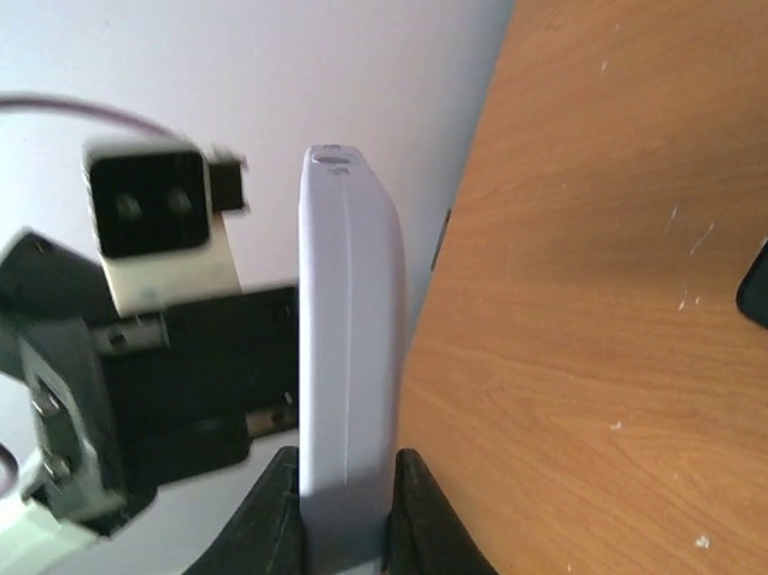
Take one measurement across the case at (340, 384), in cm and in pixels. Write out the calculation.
Real span ≈ 1.3 cm
Endpoints: (300, 384), (399, 384)
Apparent span = 399 − 300 = 99 px
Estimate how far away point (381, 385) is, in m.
0.07
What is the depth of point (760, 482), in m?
0.25
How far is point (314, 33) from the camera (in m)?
0.71
